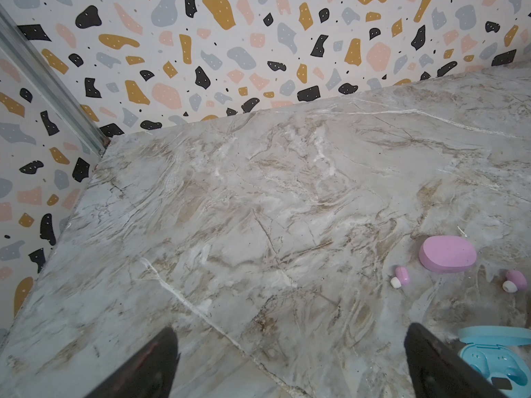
### Width of the pink charging case near (446, 255) please. Use centimeters.
~4.3 centimetres

### Straight-line distance, the pink charging case near (446, 255) to the blue charging case near (485, 353) (centimeters)?
~9.6 centimetres

